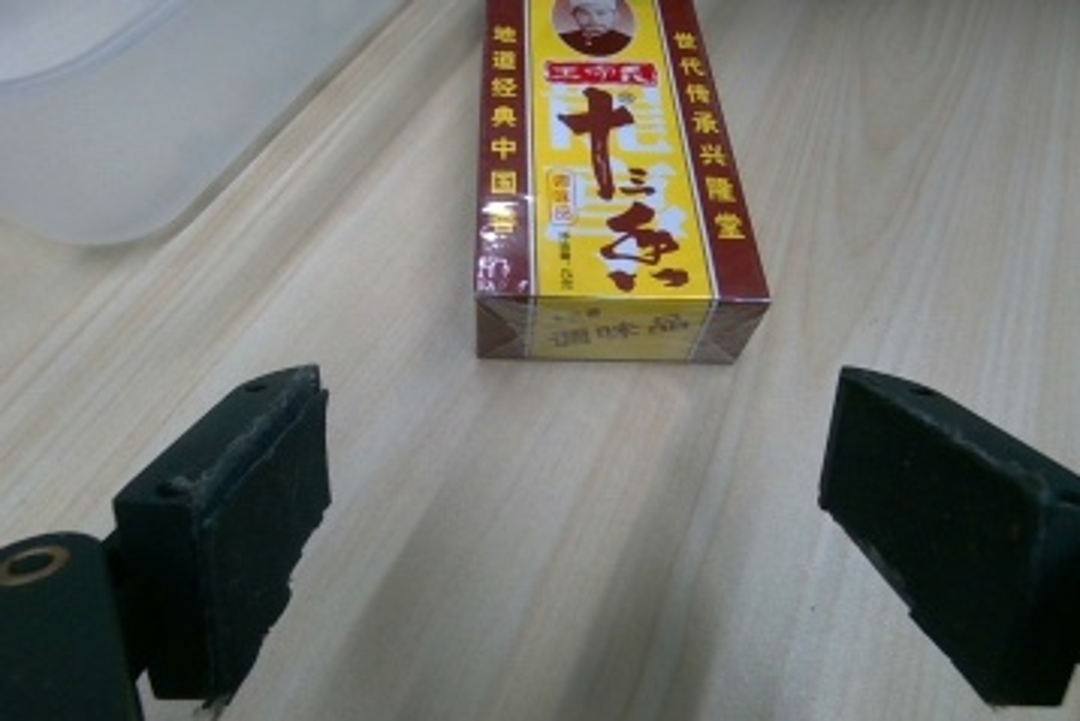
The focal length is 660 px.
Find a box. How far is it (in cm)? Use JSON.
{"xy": [619, 269], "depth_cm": 13.2}
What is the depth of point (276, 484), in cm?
7.5
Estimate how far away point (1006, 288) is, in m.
0.166
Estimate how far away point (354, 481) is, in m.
0.133
